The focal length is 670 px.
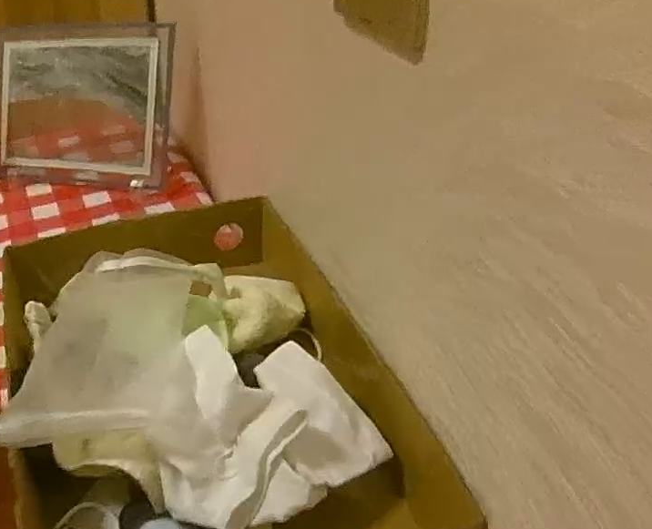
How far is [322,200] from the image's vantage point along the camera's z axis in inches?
17.66

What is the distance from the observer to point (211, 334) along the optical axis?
358 mm

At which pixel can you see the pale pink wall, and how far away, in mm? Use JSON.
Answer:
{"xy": [621, 239], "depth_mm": 209}

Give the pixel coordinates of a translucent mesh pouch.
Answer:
(101, 350)

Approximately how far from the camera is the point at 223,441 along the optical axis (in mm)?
331

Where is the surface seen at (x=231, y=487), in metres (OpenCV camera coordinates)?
(-0.045, 0.110, 0.322)

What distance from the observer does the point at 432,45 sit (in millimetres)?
291

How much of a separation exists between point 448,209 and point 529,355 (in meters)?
0.077

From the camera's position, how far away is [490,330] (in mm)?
291

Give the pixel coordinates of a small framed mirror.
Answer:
(79, 104)

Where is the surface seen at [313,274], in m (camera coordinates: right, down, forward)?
(-0.008, 0.007, 0.472)

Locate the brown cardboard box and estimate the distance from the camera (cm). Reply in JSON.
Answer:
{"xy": [429, 503], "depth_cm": 35.1}

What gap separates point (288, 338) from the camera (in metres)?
0.481

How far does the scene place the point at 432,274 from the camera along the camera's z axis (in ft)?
1.086

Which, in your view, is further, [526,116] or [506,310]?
[506,310]

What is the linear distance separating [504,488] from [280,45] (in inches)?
12.55

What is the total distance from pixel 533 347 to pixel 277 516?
0.147m

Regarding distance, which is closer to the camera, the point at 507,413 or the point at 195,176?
the point at 507,413

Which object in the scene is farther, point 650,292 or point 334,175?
point 334,175

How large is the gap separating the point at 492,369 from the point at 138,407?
0.566 ft

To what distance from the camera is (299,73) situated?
44.1cm
